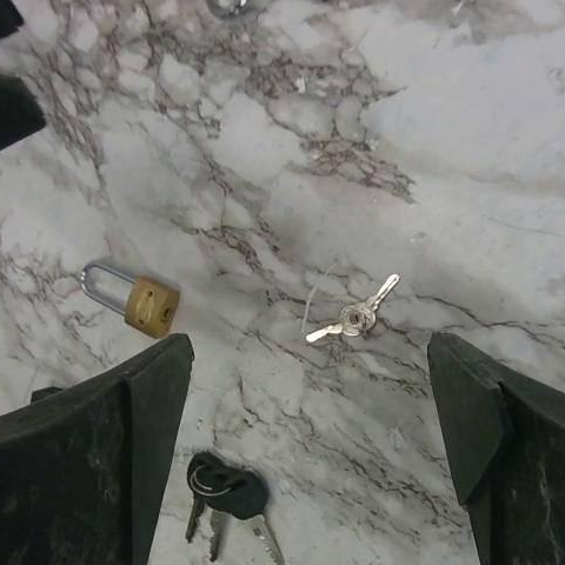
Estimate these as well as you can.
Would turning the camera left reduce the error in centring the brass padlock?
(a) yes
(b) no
a
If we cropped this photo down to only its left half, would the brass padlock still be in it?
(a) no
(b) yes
b
